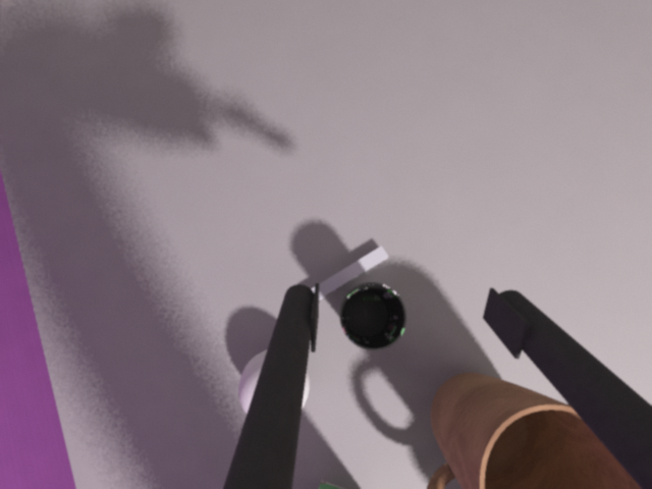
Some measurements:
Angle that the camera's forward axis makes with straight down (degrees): 14
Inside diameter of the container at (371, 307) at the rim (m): 0.044
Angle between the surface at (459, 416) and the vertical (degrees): 1
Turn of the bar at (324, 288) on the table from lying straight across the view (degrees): 31
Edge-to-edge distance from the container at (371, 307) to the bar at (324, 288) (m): 0.012
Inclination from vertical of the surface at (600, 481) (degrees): 1
